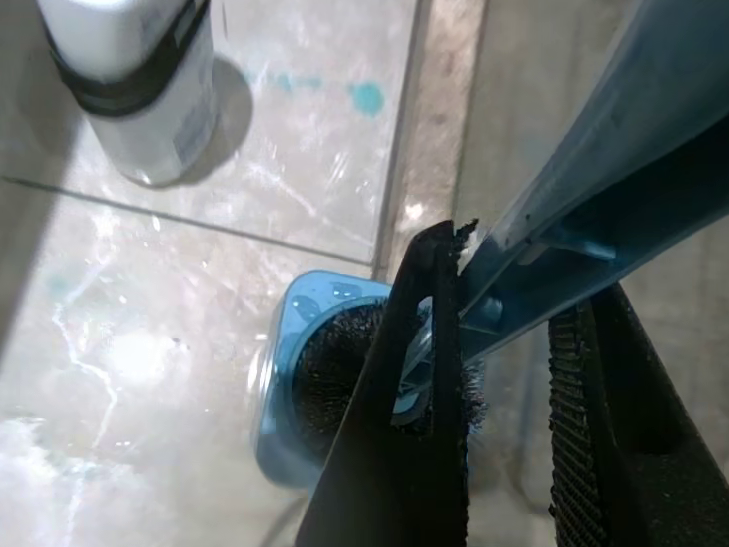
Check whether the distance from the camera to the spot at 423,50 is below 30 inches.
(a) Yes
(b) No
(a)

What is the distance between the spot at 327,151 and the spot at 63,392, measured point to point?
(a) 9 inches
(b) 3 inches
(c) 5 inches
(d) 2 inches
(a)

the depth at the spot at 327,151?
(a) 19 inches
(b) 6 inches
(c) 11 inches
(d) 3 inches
(a)

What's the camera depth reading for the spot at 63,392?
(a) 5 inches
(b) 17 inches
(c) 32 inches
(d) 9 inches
(b)

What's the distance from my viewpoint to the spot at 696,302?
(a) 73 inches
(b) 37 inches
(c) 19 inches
(c)

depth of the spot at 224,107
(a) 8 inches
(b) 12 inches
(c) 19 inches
(c)

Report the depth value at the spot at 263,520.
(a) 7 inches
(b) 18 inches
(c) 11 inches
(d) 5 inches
(b)

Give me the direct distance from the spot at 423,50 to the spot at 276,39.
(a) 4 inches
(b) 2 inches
(a)

